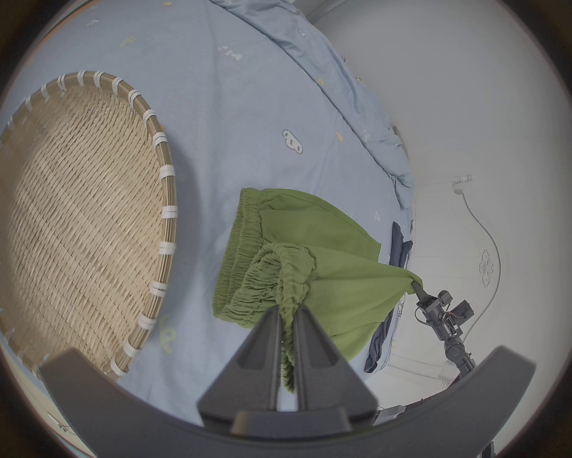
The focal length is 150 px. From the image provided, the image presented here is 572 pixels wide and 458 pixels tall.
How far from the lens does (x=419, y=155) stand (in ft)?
3.969

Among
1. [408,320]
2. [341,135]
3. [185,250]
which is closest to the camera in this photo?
[185,250]

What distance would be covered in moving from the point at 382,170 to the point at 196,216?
735mm

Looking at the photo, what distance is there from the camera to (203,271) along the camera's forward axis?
0.167 metres

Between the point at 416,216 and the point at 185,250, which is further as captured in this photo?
the point at 416,216

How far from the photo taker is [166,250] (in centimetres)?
9.3

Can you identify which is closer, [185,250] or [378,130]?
[185,250]

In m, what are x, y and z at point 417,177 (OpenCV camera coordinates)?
(1.242, -0.487, 1.125)

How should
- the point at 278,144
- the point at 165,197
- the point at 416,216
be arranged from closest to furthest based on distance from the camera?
the point at 165,197, the point at 278,144, the point at 416,216

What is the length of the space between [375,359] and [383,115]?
1.126 metres

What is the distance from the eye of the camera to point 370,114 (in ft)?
1.432

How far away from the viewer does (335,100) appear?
1.229ft

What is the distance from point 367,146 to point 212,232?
585 millimetres

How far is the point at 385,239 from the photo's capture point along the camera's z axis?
1.856 ft

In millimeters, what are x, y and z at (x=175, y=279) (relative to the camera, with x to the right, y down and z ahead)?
(-125, 57, 146)

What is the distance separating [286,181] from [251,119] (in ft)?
0.390

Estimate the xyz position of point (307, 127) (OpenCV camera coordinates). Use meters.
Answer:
(0.047, -0.221, 0.294)

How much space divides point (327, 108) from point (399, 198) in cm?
67.5

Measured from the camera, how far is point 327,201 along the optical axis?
320 mm

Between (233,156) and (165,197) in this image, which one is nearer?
(165,197)

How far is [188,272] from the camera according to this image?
15.6 cm

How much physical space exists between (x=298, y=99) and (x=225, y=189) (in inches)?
11.09

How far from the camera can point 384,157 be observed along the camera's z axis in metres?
0.542
